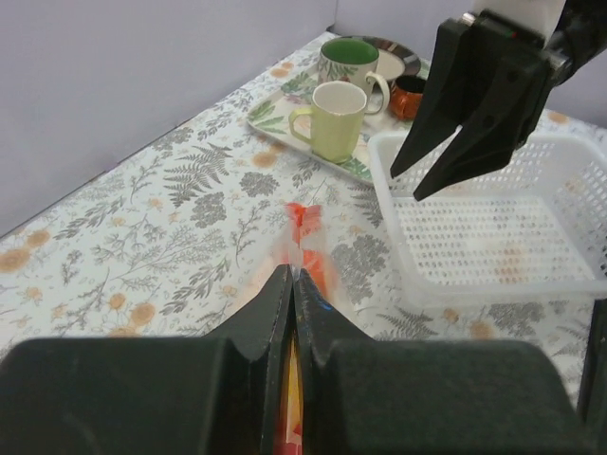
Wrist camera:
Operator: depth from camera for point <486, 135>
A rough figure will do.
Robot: Looks like 27 cm.
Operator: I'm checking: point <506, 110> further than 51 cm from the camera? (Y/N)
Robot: N
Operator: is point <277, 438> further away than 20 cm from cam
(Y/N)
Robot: N
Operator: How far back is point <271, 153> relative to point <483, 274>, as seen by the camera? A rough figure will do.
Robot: by 14 cm
